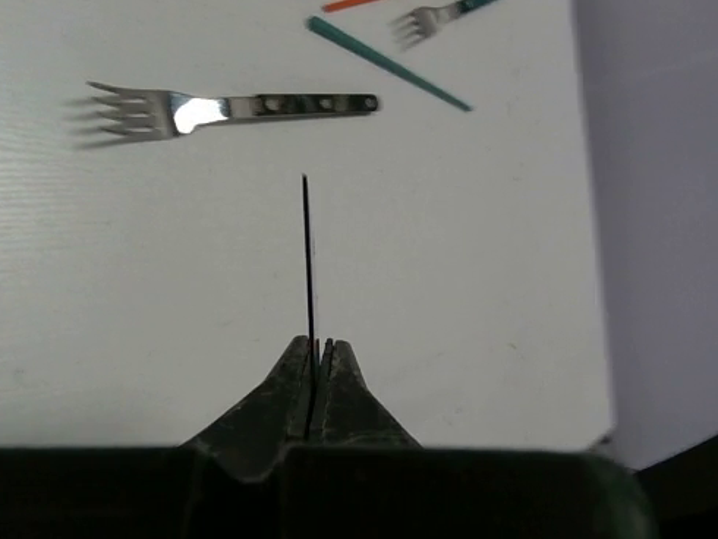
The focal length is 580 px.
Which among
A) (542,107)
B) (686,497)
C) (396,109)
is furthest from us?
(542,107)

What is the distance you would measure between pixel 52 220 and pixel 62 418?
0.09 m

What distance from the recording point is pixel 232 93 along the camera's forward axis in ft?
1.06

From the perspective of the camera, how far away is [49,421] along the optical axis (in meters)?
0.24

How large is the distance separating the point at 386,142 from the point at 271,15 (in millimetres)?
119

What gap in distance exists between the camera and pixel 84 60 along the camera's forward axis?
26.2 centimetres

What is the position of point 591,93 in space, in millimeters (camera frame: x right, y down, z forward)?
(298, -227, 750)

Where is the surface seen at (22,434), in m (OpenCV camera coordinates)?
(-0.140, 0.068, 0.231)

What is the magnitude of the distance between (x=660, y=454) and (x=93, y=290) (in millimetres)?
725

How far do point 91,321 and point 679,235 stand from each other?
2.207 ft

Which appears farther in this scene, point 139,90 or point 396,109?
point 396,109

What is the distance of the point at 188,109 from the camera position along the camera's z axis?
301 millimetres

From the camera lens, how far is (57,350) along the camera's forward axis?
24.4cm

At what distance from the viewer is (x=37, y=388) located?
236 millimetres

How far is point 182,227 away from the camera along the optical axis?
29.3 centimetres

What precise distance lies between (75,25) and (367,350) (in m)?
0.25

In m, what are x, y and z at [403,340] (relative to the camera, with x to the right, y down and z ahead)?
(0.032, 0.052, 0.418)

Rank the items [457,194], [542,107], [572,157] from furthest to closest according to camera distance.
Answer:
[572,157]
[542,107]
[457,194]

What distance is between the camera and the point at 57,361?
0.799ft

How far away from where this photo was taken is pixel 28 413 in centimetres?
23.3

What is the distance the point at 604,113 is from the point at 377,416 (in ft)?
2.47

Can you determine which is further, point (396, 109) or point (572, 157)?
point (572, 157)

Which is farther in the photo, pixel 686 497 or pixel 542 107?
pixel 542 107
